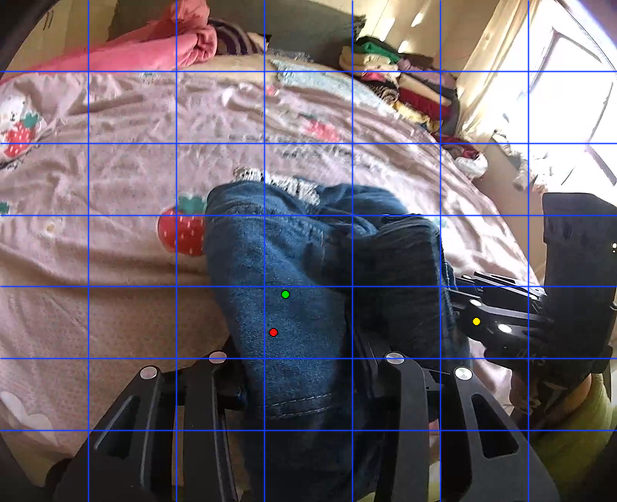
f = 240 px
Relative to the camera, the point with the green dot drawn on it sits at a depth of 3.8 inches.
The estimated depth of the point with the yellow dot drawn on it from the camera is 3.8 inches.
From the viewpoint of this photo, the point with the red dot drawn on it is 3.3 inches away.
